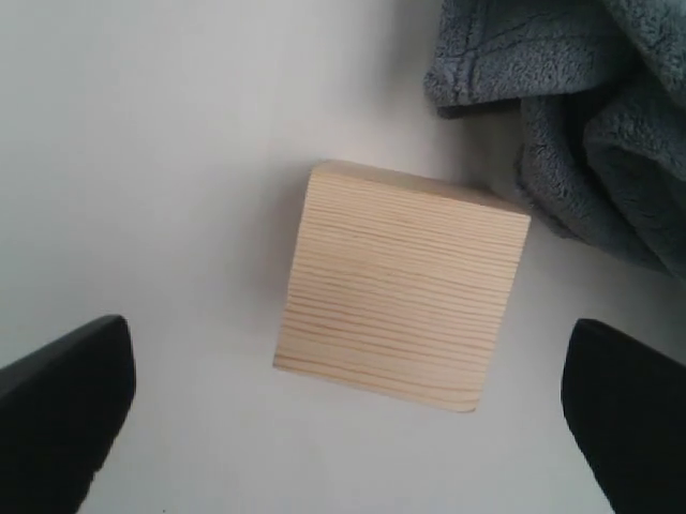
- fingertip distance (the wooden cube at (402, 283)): 7 centimetres
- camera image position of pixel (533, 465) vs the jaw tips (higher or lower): lower
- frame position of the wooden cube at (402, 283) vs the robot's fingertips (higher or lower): higher
